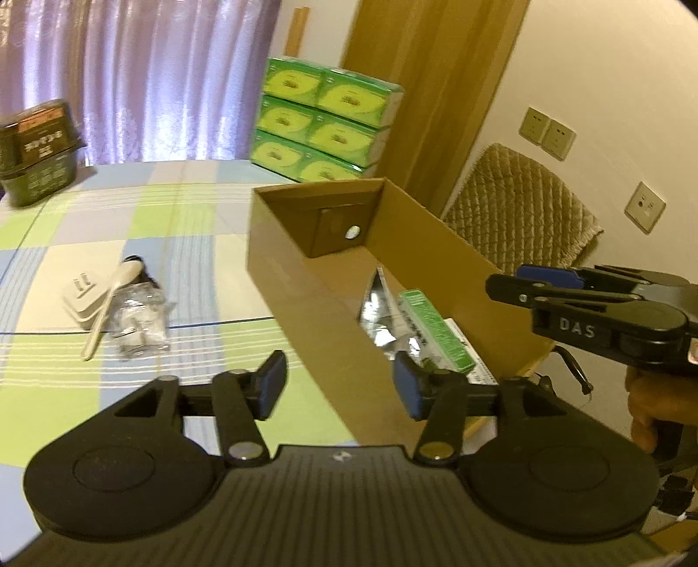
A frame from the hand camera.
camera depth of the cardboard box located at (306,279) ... 294 mm
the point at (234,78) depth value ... 1203 mm
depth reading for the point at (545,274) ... 211 mm
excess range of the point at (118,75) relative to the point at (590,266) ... 312 mm
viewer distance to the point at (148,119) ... 1179 mm
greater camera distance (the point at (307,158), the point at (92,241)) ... the point at (307,158)
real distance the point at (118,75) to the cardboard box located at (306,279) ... 1437 mm
